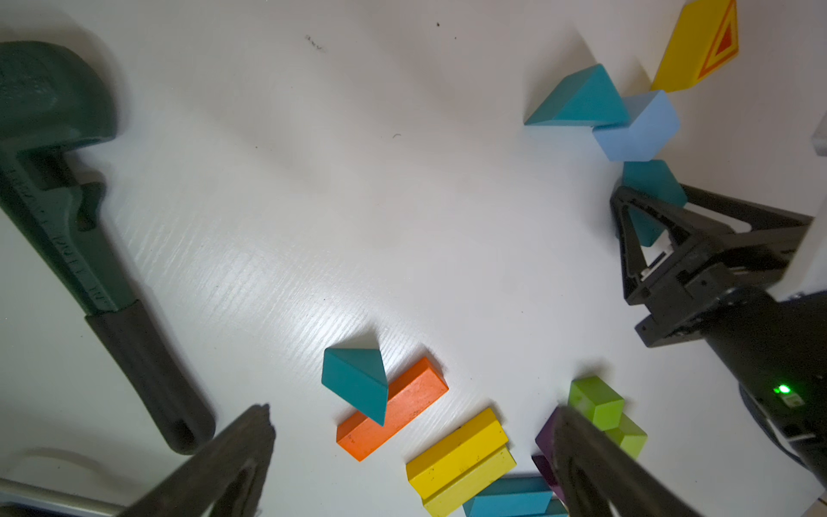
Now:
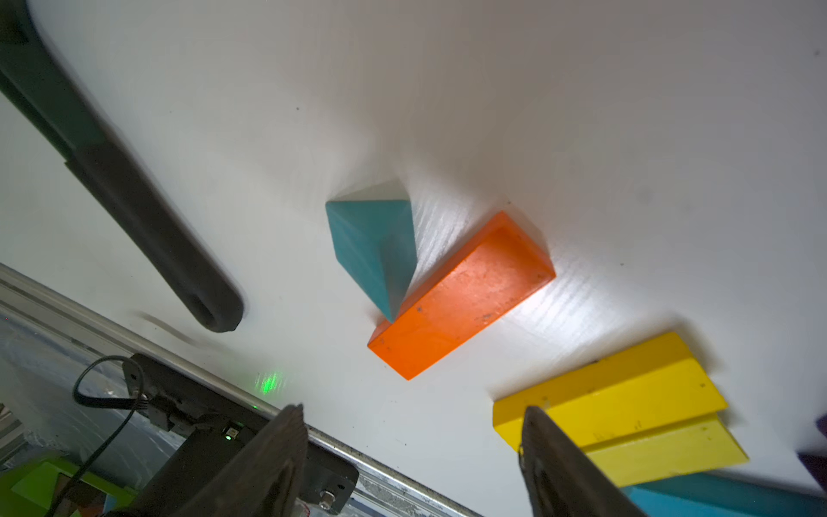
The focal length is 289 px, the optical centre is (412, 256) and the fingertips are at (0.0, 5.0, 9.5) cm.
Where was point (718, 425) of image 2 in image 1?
[506, 450]
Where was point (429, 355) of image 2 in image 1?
[377, 441]
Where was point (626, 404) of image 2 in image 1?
[473, 448]
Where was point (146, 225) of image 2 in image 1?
[157, 367]
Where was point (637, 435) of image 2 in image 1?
[477, 464]
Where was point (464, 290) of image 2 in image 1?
[406, 399]
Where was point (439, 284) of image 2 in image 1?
[394, 397]
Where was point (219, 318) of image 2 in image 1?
[201, 438]
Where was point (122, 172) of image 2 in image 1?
[144, 324]
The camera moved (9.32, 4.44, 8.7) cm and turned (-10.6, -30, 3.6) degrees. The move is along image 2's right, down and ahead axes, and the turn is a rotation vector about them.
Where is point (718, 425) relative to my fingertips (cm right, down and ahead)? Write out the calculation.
Same point in image 1: (506, 450)
Lens distortion: small
With the camera's turn undone = (506, 450) rotated by (10.6, 30, -3.6) degrees = (719, 425)
Shift in x = 719 - 718 = 1 px, too small to triangulate
Depth by eye ≈ 11.7 cm
Right of the camera ≈ 12.4 cm
Down from the camera ≈ 6.4 cm
From the fingertips = (right, down, depth) - fingertips = (12.4, 6.4, 11.7) - (0.0, 5.0, 9.5) = (12.4, 1.4, 2.2) cm
If I closed now, would that point be between the fingertips? no
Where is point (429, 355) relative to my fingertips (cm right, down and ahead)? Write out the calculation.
Same point in image 1: (377, 441)
Lens distortion: small
With the camera's turn undone = (377, 441) rotated by (10.6, 30, -3.6) degrees = (542, 381)
Shift in x = 542 - 429 = 113 px
Pixels from centre = 542 - 412 = 130 px
Depth = (focal length * move right - pixels from centre * move ahead) / shift = (289 * 9.32 - 130 * 8.7) / 113 = (2693.48 - 1131) / 113 = 1562.48 / 113 = 13.8 cm
Right of the camera ≈ 0.8 cm
Down from the camera ≈ 4.4 cm
From the fingertips = (right, down, depth) - fingertips = (0.8, 4.4, 13.8) - (0.0, 5.0, 9.5) = (0.8, -0.6, 4.3) cm
If I closed now, would that point be between the fingertips? no
